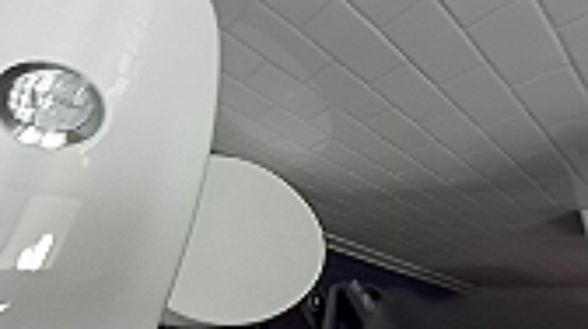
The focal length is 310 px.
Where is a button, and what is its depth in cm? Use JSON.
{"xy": [50, 103], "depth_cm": 19.9}
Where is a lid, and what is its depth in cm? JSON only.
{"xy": [250, 246], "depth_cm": 72.0}
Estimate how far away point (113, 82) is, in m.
0.226
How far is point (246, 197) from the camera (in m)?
0.739
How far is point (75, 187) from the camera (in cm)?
19.7
